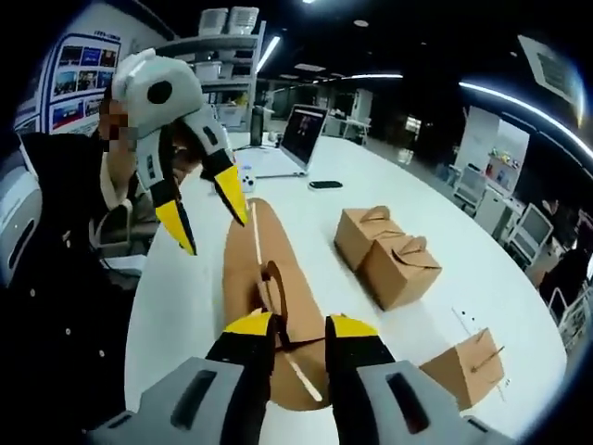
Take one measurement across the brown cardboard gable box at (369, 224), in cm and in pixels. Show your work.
Actual size ≈ 12.7 cm
Opposite edges: (338, 249), (389, 209)
Size in the image = sqrt((389 - 338)^2 + (249 - 209)^2) = 65 px
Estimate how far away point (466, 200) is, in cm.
217.9
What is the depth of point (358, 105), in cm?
479.7
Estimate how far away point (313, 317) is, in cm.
17.7
